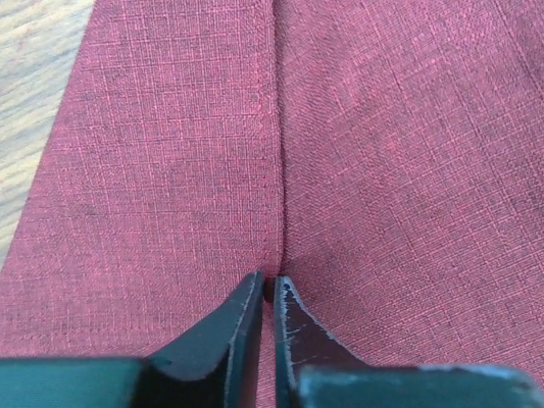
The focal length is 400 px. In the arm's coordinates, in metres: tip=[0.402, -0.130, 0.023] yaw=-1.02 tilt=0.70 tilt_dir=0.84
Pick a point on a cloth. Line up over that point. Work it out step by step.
Cloth: pixel (384, 139)
Going straight down, the gripper lands at: (271, 281)
Error right in the picture ≈ 0.039 m
Error up in the picture ≈ 0.054 m
Picture right, in the arm's axes = (cos(yaw), sin(yaw)) = (cos(-1.02), sin(-1.02)) = (0.523, -0.852)
Picture up, in the arm's axes = (-sin(yaw), cos(yaw)) = (0.852, 0.523)
Move = error right * picture right + error up * picture up = 0.039 * (0.523, -0.852) + 0.054 * (0.852, 0.523) = (0.066, -0.005) m
Target = tip + move = (0.402, -0.130) + (0.066, -0.005) = (0.468, -0.135) m
Length of the move = sqrt(0.066^2 + (-0.005)^2) = 0.066 m
Already lined up (within 0.02 m)? 0.066 >= 0.02, so no
